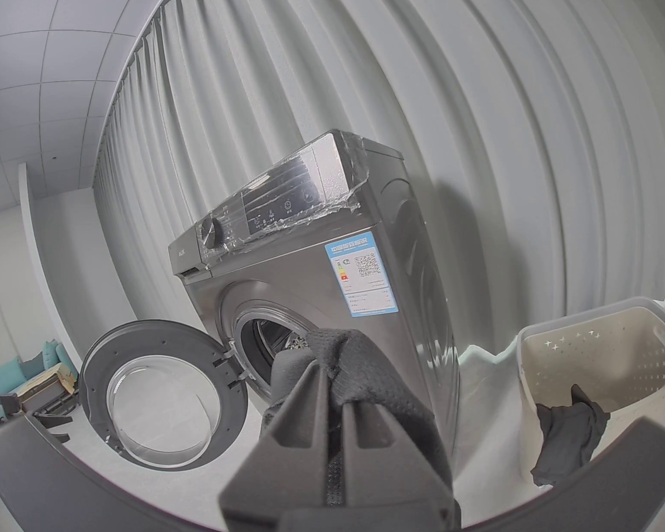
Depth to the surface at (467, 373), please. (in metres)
0.767 m

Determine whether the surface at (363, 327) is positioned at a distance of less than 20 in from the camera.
Yep

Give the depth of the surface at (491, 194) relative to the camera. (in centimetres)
61.9 cm

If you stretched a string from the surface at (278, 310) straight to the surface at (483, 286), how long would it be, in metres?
0.693 m

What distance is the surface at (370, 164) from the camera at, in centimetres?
29.4 cm

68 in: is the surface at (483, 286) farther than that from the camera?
Nope

